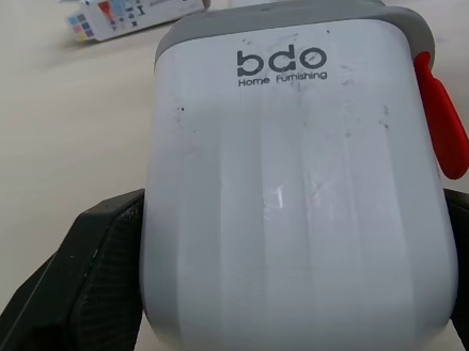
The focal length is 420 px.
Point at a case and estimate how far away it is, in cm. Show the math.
Pixel: (300, 190)
Endpoints: (148, 177), (445, 199)
Size in pixels = sqrt((445 - 148)**2 + (199 - 177)**2) = 298 px
Physical size ~ 5.8 cm
Distance = focal length * physical size / size in pixels = 420 * 5.8 / 298 = 8.2 cm
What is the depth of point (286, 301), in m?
0.07
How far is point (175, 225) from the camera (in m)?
0.08
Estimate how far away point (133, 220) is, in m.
0.09
